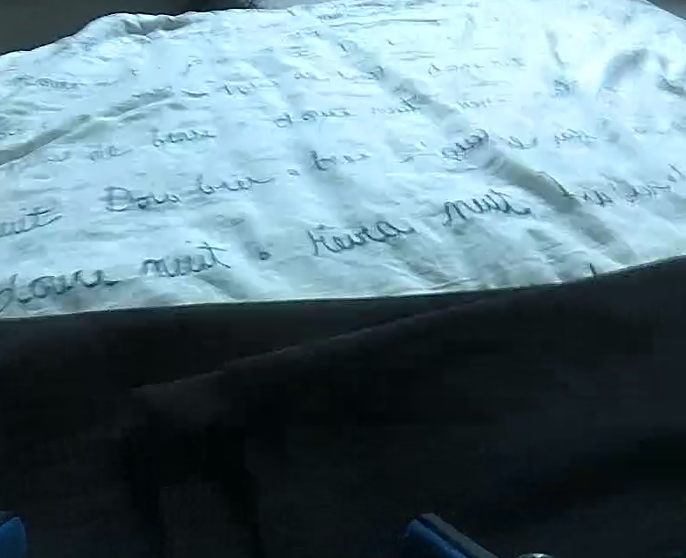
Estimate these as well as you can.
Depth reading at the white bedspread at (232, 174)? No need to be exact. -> Approx. 30 cm.
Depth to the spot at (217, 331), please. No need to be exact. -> Approx. 19 cm.
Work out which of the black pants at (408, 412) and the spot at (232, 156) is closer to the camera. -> The black pants at (408, 412).
